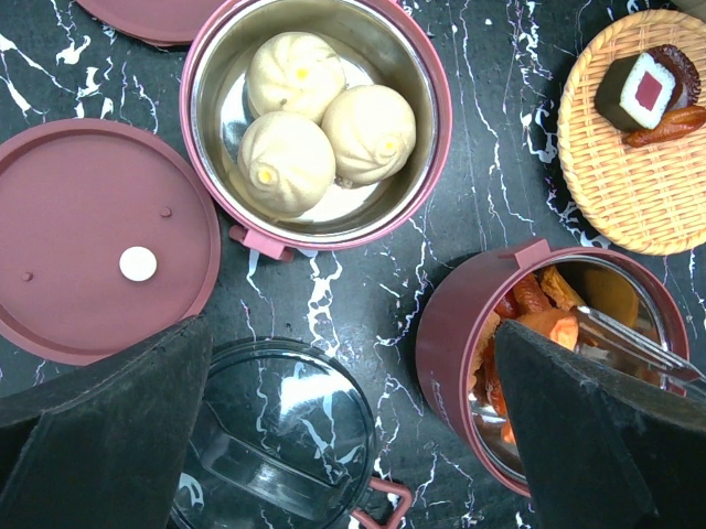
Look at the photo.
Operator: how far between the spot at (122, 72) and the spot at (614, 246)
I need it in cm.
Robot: 37 centimetres
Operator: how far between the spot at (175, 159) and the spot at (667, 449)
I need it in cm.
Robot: 28 centimetres
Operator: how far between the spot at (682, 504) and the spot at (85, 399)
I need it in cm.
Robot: 9 centimetres
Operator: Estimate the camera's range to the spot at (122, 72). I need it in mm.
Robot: 289 millimetres
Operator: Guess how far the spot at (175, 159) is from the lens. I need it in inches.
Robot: 11 inches
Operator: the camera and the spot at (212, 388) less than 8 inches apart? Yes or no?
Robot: no
